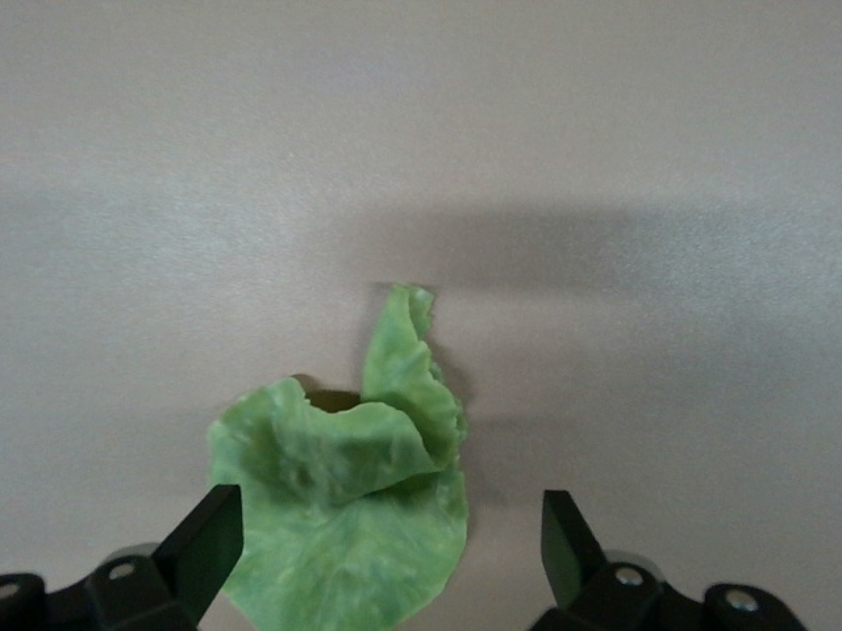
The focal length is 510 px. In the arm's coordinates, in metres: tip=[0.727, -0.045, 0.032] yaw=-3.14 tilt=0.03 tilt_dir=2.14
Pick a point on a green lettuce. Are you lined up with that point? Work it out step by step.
Green lettuce: at (350, 513)
Where the gripper would land: (395, 487)
Gap right in the image ~ -0.019 m
Gap up in the image ~ -0.015 m
Image right, in the arm's axes = (cos(yaw), sin(yaw)) = (cos(-3.14), sin(-3.14)) = (-1.000, -0.002)
Image up, in the arm's axes = (-sin(yaw), cos(yaw)) = (0.002, -1.000)
Move = gap right * image right + gap up * image up = -0.019 * (-1.000, -0.002) + (-0.015) * (0.002, -1.000) = (0.019, 0.015) m
New position = tip + move = (0.727, -0.045) + (0.019, 0.015) = (0.746, -0.030) m
Distance to move = sqrt(0.019**2 + 0.015**2) = 0.024 m
Lined up (within 0.02 m)? 0.024 >= 0.02, so no
